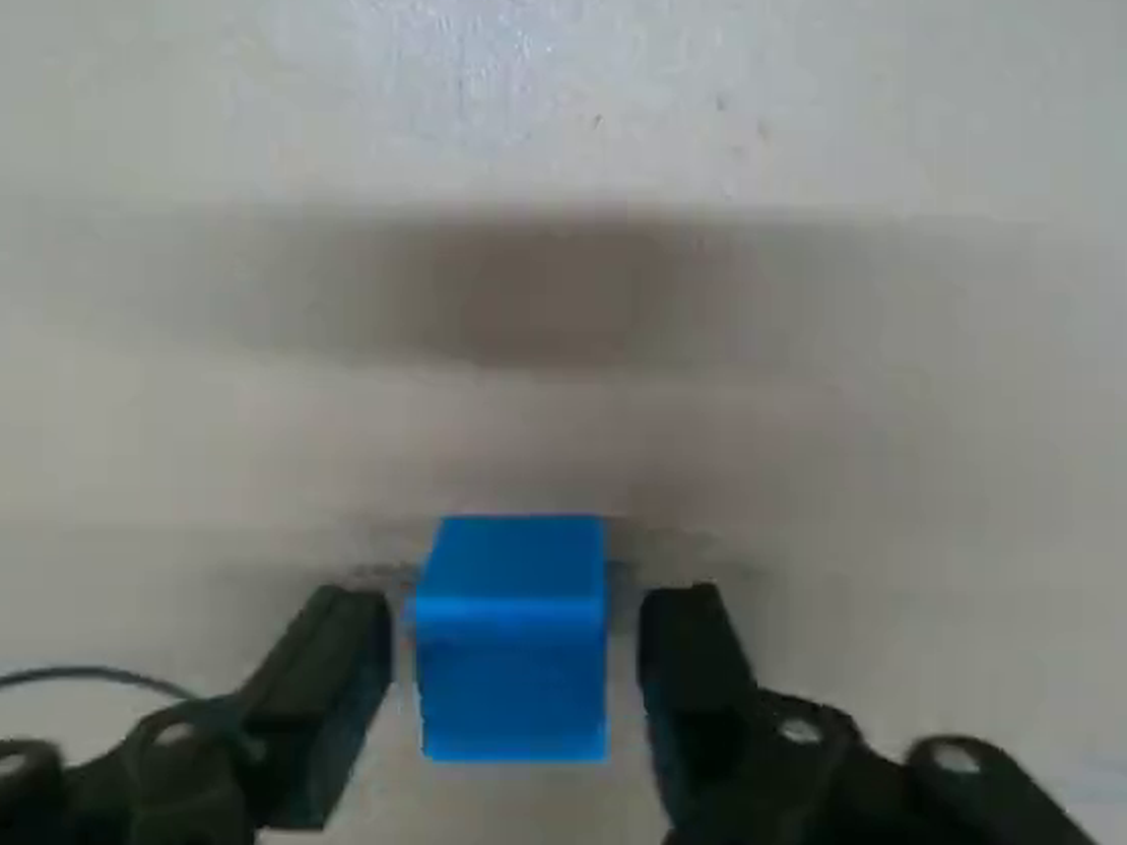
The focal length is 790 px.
Before I do anything, I need to know how wide the blue magnetic block near (512, 638) is. 3.4 cm.
What's the camera's distance to the blue magnetic block near (512, 638)? 14.0 cm.
